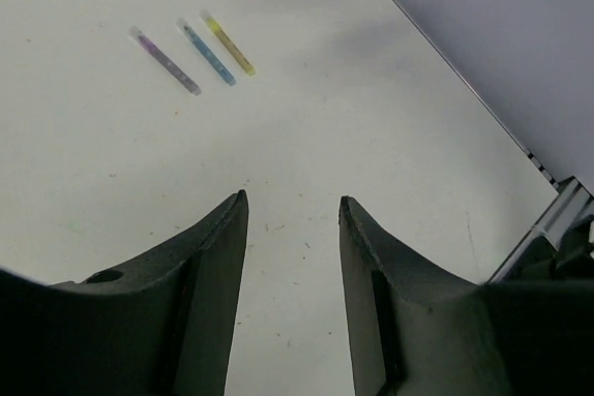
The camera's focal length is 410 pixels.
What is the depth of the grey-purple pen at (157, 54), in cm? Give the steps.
True span ≈ 12.6 cm
Endpoints: (131, 29), (199, 93)
Span in the image = √((199 - 131)² + (93 - 29)²) = 93 px
Depth = focal length · true span / span in the image = 410 · 12.6 / 93 = 55.5 cm
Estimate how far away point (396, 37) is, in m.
0.737
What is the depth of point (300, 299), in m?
0.439
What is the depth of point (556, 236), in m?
0.644
